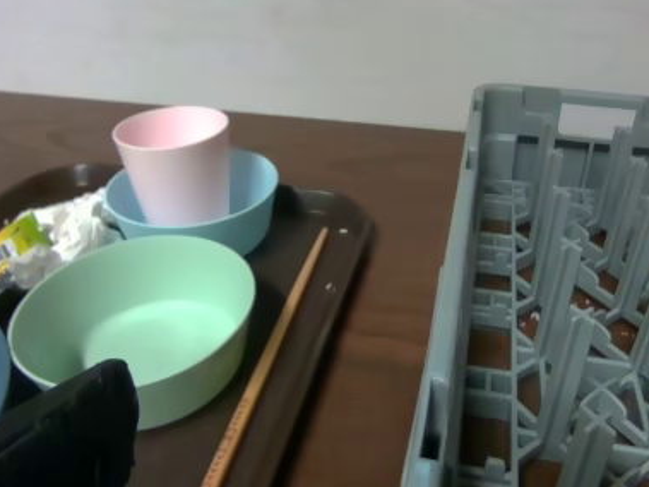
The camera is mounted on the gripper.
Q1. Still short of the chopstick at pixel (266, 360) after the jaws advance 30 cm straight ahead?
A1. no

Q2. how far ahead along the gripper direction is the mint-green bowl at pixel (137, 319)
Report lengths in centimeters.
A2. Roughly 20.1 cm ahead of the tips.

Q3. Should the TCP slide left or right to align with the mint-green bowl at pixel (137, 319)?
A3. Easy: left.

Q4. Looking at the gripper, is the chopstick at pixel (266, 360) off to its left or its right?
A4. It's left for the chopstick at pixel (266, 360).

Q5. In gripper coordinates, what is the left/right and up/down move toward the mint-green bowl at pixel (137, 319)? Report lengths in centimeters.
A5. The gripper should go 15.7 cm to the left and 13.0 cm down.

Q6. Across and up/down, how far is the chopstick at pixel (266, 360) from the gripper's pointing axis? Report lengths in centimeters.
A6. The sideways and vertical offset from the gripper's axis to the chopstick at pixel (266, 360) is 7.5 cm to the left and 13.8 cm down.

